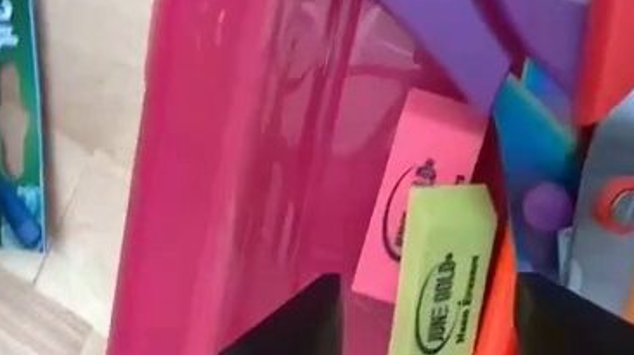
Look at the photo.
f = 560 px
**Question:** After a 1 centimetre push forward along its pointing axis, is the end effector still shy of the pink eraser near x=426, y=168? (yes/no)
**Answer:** Yes

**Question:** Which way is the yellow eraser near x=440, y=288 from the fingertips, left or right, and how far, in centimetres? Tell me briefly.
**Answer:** Looks like 0.4 centimetres to the right.

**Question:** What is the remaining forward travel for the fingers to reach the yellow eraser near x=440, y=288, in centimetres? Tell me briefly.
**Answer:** 1.2 centimetres.

